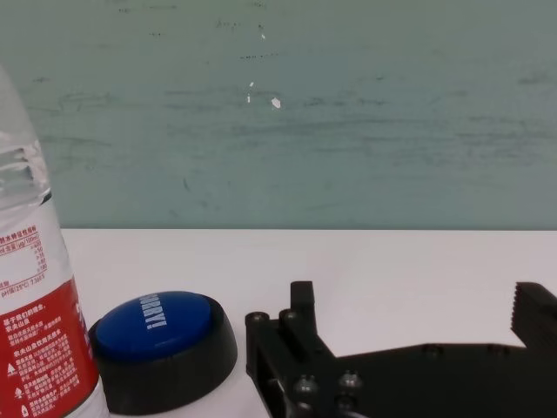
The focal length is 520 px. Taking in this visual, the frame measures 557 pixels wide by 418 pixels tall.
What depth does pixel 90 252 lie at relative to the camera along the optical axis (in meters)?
0.516

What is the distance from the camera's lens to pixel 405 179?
1.561ft

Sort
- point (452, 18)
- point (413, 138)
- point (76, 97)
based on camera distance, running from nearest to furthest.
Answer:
point (452, 18) < point (413, 138) < point (76, 97)

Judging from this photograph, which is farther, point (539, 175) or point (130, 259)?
point (130, 259)

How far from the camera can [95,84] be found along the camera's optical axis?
1.730 feet

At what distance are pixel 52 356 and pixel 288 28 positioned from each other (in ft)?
1.117

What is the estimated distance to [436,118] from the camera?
451mm

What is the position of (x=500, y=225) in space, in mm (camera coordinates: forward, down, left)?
(470, 8, -190)

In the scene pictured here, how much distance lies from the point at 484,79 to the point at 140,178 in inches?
13.47

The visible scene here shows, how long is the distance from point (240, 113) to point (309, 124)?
0.067 meters

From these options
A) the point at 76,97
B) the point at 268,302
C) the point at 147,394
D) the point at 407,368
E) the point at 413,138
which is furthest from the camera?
the point at 76,97

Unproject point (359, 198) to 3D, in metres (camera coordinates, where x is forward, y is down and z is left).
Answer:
(0.494, -0.016, -0.069)

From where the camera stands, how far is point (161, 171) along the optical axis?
542mm

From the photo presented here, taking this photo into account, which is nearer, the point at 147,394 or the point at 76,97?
the point at 147,394

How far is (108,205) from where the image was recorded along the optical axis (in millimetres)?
573

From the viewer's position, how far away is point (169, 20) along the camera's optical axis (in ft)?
1.588

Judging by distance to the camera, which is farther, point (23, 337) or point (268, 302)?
point (268, 302)

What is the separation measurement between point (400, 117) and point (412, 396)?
0.380 metres

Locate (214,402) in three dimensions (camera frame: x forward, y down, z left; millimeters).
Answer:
(283, 99, 38)

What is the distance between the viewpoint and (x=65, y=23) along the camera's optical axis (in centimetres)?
51.2

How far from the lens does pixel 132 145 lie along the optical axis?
54.0 centimetres

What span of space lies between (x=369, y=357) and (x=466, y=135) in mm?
372

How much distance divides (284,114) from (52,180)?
277 mm
